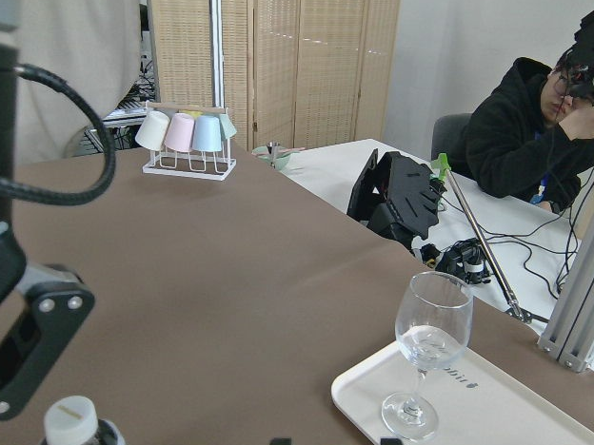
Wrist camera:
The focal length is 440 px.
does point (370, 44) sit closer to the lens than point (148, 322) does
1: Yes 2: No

2

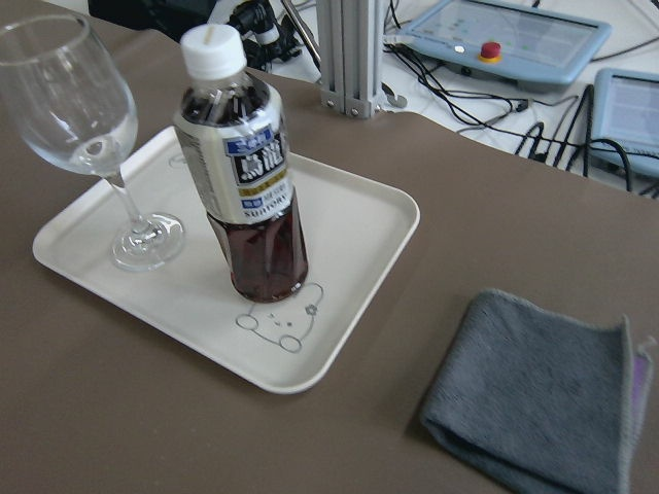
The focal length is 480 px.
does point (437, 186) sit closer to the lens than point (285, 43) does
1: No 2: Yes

2

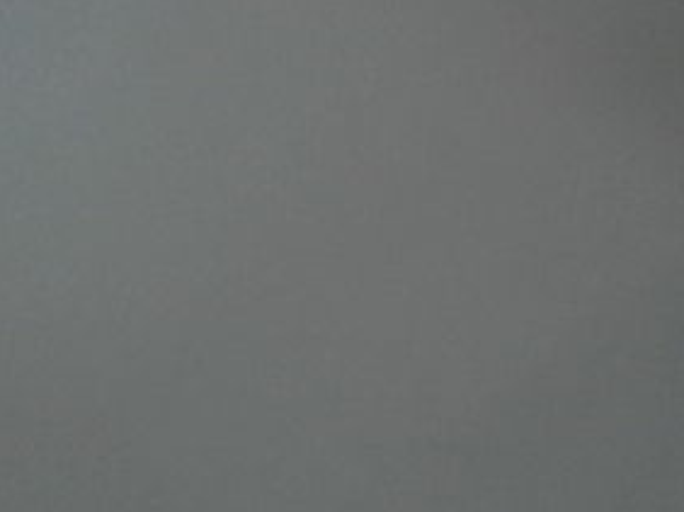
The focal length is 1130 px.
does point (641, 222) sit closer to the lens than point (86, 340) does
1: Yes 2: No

1

